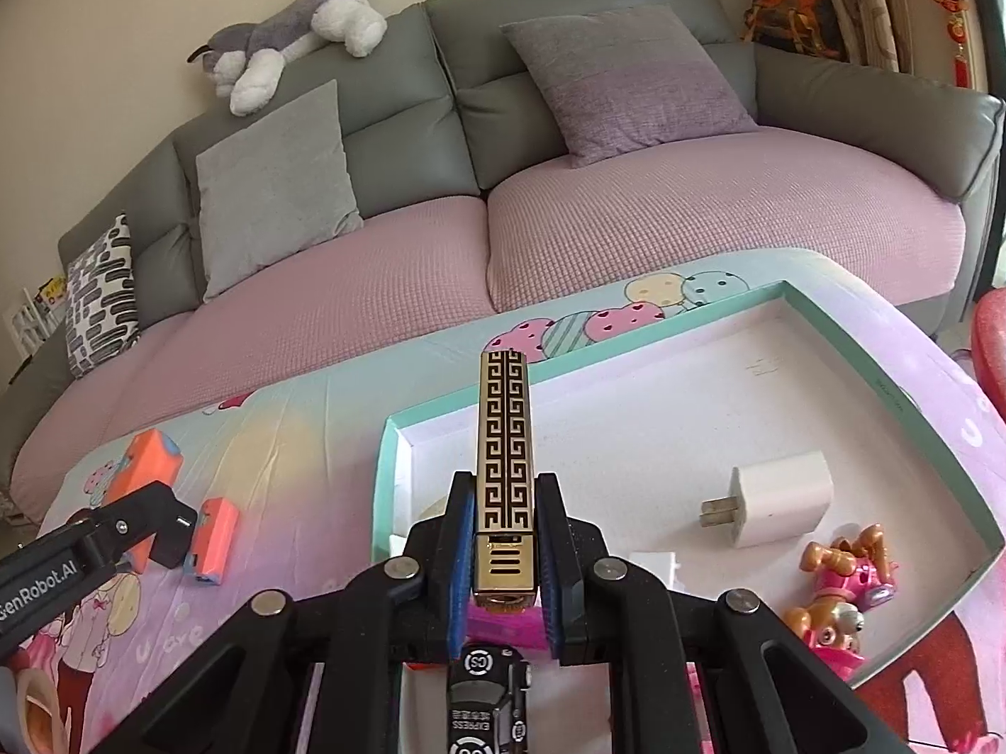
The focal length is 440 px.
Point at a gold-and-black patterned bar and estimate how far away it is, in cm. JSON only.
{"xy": [505, 438], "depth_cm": 11.8}
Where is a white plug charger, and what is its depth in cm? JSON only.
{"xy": [775, 498], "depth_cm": 14.3}
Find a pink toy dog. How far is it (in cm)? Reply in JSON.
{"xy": [838, 592], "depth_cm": 11.4}
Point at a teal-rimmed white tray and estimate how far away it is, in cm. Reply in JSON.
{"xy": [391, 438], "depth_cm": 27.0}
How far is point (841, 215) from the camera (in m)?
0.40
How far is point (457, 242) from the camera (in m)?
0.63
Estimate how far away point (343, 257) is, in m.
0.67
